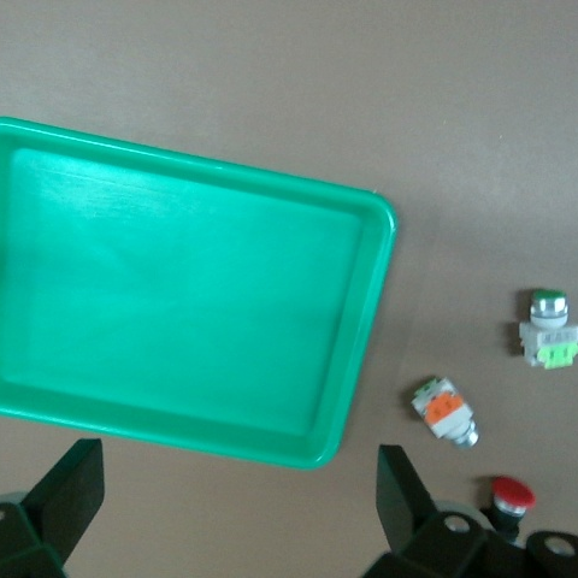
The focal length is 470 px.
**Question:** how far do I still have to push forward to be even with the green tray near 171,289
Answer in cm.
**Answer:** 25 centimetres.

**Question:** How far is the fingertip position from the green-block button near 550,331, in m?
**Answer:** 0.34 metres.

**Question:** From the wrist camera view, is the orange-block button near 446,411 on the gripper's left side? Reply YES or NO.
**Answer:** NO.

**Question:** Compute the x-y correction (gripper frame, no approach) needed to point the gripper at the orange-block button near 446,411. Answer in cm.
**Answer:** Right by 17 centimetres; down by 6 centimetres.

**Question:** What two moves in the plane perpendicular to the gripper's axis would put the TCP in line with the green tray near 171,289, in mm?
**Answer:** Left by 76 millimetres; up by 45 millimetres.

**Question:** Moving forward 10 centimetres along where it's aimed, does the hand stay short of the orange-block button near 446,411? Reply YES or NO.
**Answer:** YES.

